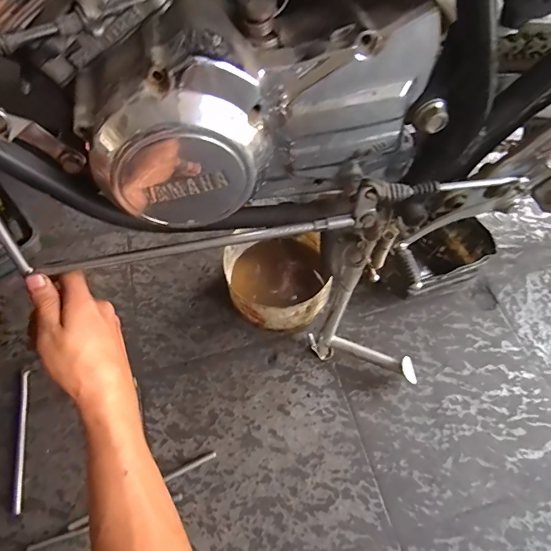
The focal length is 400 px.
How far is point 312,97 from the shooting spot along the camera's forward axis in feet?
0.912

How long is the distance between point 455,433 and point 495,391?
0.310 feet

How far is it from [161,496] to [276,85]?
0.321 m

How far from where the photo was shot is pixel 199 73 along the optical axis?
246 millimetres

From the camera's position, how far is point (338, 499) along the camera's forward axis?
1.743ft

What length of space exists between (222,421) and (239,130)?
44.5 cm

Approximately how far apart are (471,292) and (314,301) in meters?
0.290

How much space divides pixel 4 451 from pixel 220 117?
1.909 ft

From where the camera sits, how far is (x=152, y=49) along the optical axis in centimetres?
25.4

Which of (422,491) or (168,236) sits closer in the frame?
(422,491)

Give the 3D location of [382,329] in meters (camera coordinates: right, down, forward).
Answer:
(0.174, 0.089, 0.654)

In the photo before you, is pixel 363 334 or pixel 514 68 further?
pixel 363 334

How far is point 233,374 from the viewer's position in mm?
621

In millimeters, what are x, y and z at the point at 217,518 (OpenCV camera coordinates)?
(-75, 318, 523)

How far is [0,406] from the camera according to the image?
604 millimetres

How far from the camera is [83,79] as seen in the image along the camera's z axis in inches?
11.23

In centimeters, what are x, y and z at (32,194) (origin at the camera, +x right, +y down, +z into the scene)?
(-48.0, -16.0, 79.0)

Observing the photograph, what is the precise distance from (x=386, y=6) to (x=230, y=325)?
50.3 centimetres

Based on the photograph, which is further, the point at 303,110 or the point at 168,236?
the point at 168,236

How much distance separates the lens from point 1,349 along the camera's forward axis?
0.655m

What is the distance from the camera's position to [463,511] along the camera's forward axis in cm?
51.9

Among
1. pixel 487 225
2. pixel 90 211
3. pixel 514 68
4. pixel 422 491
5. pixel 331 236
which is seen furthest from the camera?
pixel 487 225

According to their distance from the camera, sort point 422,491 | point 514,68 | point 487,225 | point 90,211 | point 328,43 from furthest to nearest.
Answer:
point 487,225 > point 422,491 > point 90,211 > point 514,68 > point 328,43
